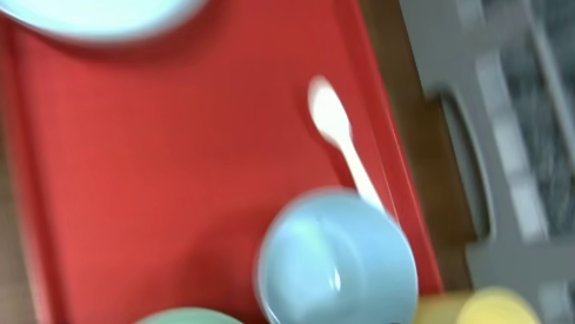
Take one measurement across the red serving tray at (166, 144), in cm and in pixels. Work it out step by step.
Actual size: about 30.1 cm
Edges: (24, 238), (406, 168)
Size in the image = sqrt((406 - 24)^2 + (238 - 168)^2) = 388 px
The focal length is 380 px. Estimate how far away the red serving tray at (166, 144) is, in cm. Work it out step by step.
Distance = focal length * actual size / size in the image = 380 * 30.1 / 388 = 29.5 cm
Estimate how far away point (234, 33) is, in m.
0.322
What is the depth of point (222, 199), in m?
0.293
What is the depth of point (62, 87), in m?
0.275
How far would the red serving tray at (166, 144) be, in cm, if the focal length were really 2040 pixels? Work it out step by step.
Distance = focal length * actual size / size in the image = 2040 * 30.1 / 388 = 158.3 cm
